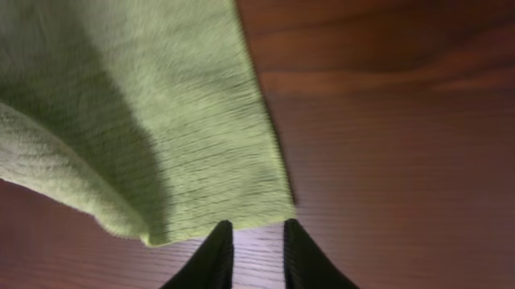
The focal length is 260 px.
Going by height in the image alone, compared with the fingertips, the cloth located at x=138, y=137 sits higher.
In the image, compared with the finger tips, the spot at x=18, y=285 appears lower.
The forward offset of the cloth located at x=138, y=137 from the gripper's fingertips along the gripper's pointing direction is 12.5 cm.
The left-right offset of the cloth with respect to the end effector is 9.7 cm left.
